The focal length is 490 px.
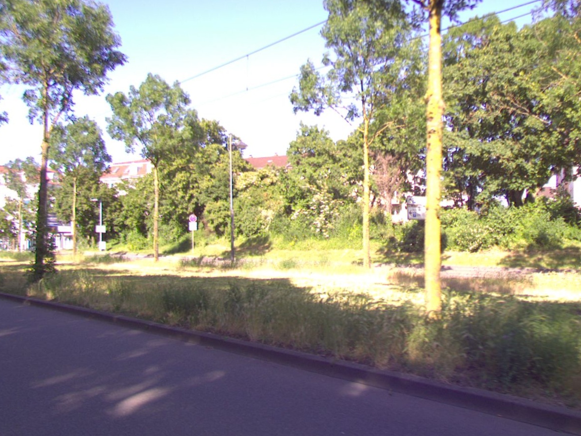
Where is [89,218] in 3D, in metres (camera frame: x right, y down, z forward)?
(-24.32, 0.10, 63.58)

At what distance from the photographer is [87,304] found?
1051 cm

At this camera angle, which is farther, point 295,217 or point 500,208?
point 295,217

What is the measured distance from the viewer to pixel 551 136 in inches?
1133

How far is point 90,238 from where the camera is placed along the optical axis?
236 ft

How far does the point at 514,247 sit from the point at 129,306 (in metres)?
20.9

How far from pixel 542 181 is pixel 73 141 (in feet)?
99.0

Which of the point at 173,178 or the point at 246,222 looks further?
the point at 173,178

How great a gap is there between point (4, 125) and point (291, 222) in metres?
22.6

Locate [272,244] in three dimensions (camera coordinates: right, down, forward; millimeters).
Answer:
(-1308, 2063, 39170)

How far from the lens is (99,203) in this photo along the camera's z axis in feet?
202

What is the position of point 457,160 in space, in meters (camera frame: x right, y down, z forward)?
(10.94, -3.62, 31.42)

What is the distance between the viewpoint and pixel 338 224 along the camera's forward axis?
35.3 metres

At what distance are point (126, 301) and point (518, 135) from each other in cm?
2557

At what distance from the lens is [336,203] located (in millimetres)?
36459

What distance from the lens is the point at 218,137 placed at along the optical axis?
52.7 meters

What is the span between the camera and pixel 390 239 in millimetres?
31432

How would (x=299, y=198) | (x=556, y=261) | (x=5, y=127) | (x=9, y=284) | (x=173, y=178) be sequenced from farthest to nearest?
(x=173, y=178) → (x=299, y=198) → (x=5, y=127) → (x=556, y=261) → (x=9, y=284)

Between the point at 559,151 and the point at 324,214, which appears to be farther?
the point at 324,214

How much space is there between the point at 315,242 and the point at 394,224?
592 cm

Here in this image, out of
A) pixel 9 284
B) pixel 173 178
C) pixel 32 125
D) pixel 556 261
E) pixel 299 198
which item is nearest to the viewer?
pixel 9 284

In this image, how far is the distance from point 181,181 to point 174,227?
28.8ft

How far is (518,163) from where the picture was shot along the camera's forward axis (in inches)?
1004
